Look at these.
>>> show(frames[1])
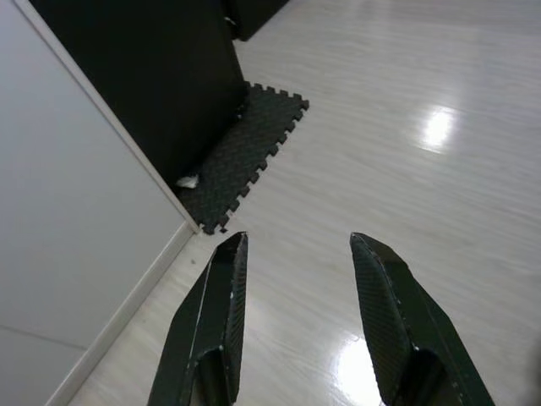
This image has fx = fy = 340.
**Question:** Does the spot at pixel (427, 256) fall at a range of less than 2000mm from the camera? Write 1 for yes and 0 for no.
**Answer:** 1

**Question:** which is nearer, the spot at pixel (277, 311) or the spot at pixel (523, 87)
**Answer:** the spot at pixel (277, 311)

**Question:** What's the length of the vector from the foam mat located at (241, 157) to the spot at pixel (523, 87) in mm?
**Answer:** 847mm

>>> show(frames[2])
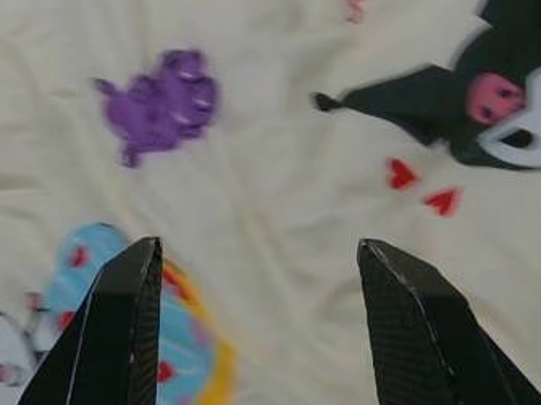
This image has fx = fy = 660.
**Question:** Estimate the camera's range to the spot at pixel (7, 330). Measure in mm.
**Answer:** 394mm

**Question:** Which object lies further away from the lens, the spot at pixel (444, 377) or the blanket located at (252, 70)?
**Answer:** the blanket located at (252, 70)

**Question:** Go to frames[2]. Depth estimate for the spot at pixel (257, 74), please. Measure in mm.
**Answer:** 508mm

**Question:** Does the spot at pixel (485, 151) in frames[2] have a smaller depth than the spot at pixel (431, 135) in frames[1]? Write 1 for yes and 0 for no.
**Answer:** 1

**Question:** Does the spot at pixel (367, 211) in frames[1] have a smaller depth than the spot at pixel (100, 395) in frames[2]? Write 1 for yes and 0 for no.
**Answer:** 0

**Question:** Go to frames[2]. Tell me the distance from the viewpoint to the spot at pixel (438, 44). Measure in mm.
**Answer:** 498mm

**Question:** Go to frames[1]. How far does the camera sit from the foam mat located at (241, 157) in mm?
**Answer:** 1051mm

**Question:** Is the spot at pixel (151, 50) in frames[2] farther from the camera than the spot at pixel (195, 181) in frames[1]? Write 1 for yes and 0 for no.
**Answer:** 0

